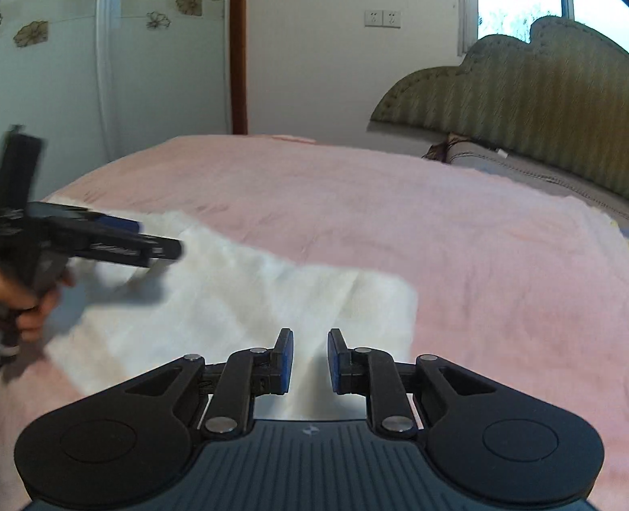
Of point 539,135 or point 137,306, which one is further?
point 539,135

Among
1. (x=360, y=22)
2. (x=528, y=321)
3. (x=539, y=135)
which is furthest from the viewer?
(x=360, y=22)

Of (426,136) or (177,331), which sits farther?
(426,136)

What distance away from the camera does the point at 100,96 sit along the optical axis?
0.79 meters

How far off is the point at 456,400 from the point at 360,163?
1.812ft

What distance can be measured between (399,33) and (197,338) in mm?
1428

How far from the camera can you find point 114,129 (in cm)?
90.3

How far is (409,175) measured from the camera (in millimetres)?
524

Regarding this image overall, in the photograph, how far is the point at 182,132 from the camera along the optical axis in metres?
1.25

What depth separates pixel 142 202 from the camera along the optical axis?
42.8 cm

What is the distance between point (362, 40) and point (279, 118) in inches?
24.43

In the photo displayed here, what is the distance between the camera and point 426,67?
1064 mm

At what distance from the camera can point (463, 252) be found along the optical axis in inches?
12.38

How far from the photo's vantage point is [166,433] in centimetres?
4.8

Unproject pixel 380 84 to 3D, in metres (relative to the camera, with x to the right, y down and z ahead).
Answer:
(0.302, -0.791, 1.199)

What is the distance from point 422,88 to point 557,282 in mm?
1146

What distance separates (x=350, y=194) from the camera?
1.421 feet

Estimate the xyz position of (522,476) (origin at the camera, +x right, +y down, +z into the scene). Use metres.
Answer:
(0.038, 0.039, 0.033)

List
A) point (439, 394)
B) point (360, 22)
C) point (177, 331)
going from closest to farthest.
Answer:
1. point (439, 394)
2. point (177, 331)
3. point (360, 22)

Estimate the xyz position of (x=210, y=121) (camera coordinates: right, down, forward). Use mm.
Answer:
(-538, -710, 1398)

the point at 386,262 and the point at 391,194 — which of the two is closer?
the point at 386,262

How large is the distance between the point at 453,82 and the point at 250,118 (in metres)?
1.09

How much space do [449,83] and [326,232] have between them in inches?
44.73
